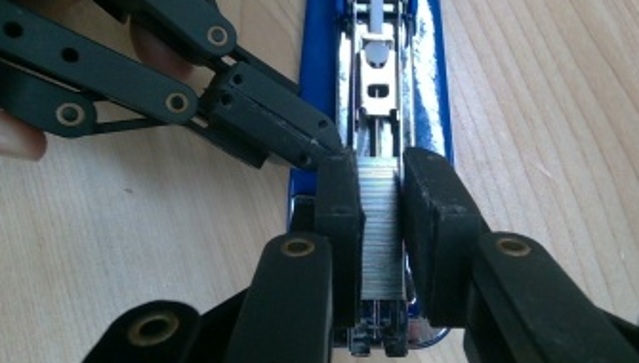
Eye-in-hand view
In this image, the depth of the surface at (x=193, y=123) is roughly 4.2 in.
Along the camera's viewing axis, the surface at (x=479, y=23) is 6.0 in out.
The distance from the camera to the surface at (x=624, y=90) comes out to 5.8 in.
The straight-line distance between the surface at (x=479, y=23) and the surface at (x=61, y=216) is 6.7 in.
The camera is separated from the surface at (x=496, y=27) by 6.0 in.
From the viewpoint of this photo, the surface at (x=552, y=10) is 6.0 in away.
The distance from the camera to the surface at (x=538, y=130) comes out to 5.8 in.
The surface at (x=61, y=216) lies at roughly 6.1 in from the camera.
